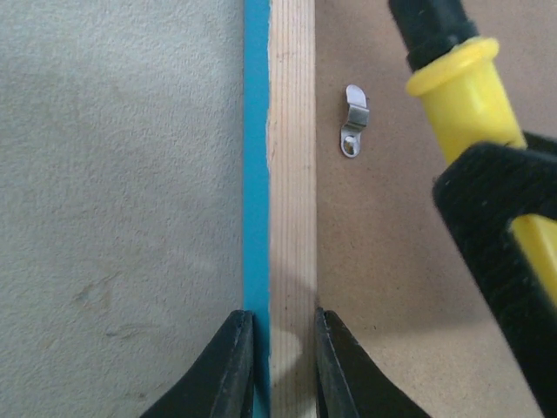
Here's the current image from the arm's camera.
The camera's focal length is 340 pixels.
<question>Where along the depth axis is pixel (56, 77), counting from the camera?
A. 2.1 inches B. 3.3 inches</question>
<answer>B.</answer>
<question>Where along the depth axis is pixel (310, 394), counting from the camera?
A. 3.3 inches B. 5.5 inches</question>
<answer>A.</answer>
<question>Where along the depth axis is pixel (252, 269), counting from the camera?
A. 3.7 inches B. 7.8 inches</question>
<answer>A.</answer>
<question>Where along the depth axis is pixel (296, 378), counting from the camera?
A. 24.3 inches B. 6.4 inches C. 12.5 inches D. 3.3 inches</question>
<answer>D.</answer>
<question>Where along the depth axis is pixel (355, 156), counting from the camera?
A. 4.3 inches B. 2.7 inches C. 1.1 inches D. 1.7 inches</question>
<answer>A.</answer>
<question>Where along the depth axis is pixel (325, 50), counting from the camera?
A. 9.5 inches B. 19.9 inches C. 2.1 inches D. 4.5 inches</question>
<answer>D.</answer>
